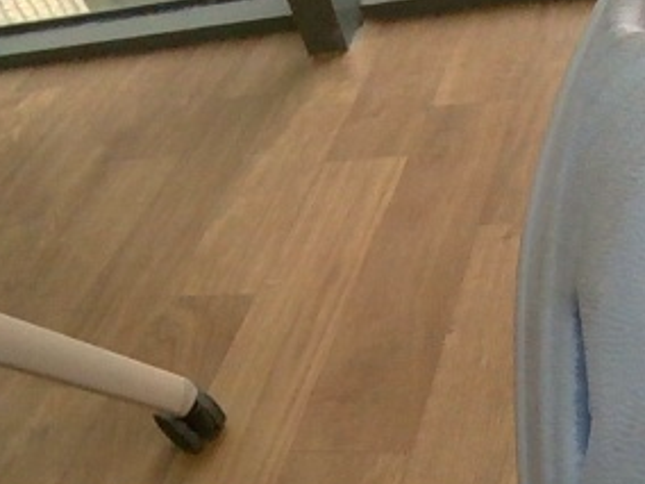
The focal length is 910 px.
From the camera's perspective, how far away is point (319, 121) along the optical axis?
3.964ft

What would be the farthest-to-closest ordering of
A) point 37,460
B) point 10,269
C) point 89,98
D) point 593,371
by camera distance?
point 89,98 → point 10,269 → point 37,460 → point 593,371

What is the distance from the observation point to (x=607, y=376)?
7.5 centimetres

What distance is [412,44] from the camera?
129.7 centimetres

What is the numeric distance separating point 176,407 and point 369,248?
0.892 ft

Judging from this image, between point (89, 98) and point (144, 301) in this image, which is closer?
point (144, 301)

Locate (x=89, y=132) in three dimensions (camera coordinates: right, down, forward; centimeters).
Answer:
(-32.7, -15.2, 140.6)

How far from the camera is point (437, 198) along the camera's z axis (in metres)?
0.98

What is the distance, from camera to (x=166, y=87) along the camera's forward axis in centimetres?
144.6

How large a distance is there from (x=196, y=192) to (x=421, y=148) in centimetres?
28.7

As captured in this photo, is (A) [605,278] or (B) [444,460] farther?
(B) [444,460]

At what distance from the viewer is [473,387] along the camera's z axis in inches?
29.55

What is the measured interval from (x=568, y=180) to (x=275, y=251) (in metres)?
0.91

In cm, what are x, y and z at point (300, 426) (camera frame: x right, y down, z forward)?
(-1.8, 16.0, 79.4)

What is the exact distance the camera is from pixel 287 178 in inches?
44.10

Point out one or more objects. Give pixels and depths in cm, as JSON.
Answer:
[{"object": "caster", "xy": [187, 421], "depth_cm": 80.9}]

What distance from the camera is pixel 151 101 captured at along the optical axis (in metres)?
1.43

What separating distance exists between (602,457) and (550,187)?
3.9 centimetres
